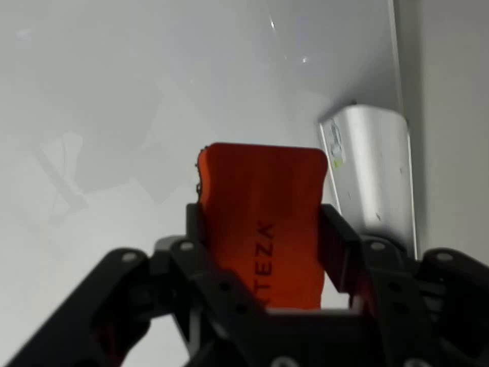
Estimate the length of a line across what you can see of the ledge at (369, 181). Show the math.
Physical size ≈ 6.3 cm
Edge pixels: (330, 184), (411, 178)
Size in pixels = sqrt((411 - 330)^2 + (184 - 178)^2) = 81 px
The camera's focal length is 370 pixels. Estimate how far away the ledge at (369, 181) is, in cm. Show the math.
Distance from the camera = focal length * physical size / size in pixels = 370 * 6.3 / 81 = 28.8 cm
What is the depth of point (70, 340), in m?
0.09
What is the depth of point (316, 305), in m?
0.16
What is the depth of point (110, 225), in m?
0.33
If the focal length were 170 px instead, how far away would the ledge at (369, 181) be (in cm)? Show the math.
Distance from the camera = focal length * physical size / size in pixels = 170 * 6.3 / 81 = 13.2 cm
